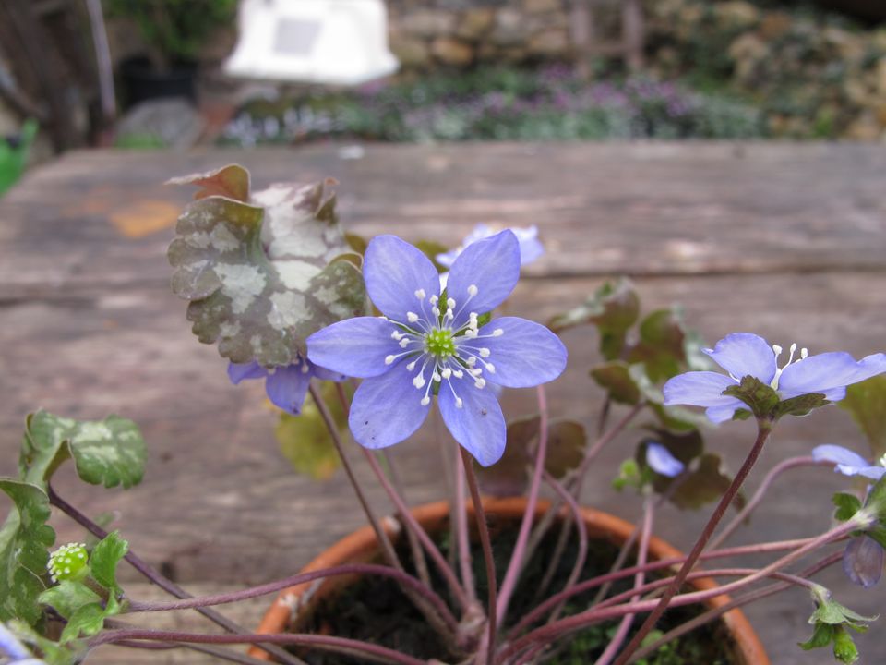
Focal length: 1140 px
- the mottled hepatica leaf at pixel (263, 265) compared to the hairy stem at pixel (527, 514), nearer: The mottled hepatica leaf
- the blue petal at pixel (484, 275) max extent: 1.3 centimetres
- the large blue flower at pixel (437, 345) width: 2.9 centimetres
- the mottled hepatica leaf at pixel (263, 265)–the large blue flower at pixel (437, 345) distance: 2.8 centimetres
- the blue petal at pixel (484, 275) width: 0.8 centimetres
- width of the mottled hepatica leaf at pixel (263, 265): 2.8 centimetres
